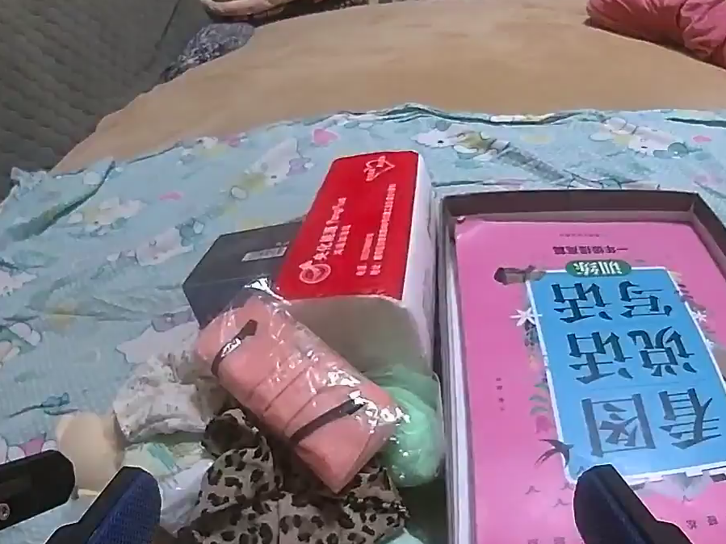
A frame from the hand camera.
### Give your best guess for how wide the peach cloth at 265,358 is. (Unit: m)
0.042 meters

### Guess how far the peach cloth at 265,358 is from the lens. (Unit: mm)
208 millimeters

